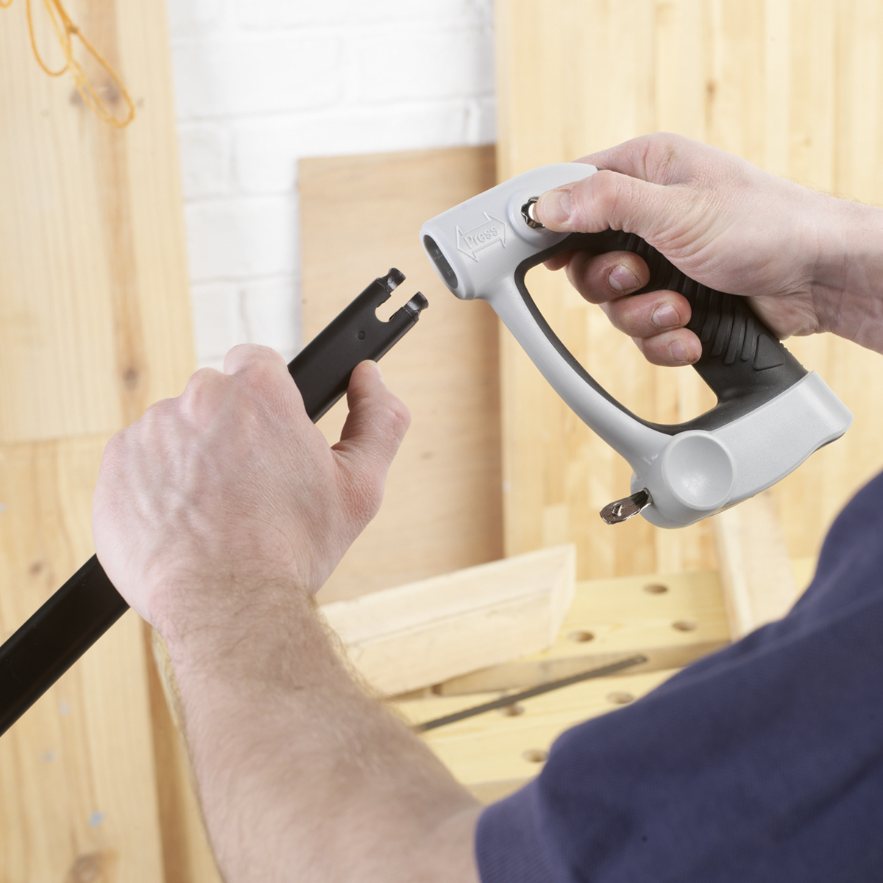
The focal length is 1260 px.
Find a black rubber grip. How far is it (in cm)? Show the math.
Position in the image: (714, 325)
Edges: (550, 248), (783, 391)
Size in pixels = √((783 - 550)² + (391 - 248)²) = 273 px
Actual size ≈ 11.5 cm
Distance = focal length · actual size / size in pixels = 1260 · 11.5 / 273 = 53.1 cm
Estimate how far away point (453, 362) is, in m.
0.805
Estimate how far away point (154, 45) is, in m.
0.621
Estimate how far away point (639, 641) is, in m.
0.678
